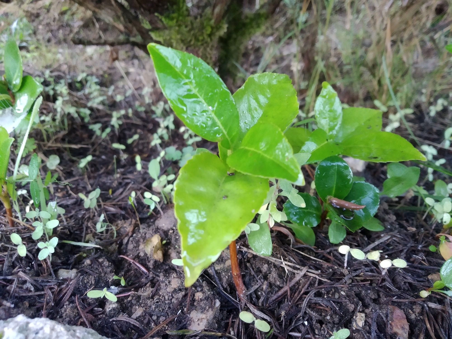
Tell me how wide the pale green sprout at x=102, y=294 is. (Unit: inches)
0.2 inches
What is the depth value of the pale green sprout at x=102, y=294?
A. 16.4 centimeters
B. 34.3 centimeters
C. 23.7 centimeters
A
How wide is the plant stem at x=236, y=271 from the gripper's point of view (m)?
0.004 meters
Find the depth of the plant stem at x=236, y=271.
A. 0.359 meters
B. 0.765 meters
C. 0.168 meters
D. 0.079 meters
C
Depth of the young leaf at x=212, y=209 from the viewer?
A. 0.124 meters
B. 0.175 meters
A
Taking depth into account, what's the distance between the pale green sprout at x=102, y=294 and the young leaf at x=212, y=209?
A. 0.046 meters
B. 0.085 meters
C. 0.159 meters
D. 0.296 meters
B
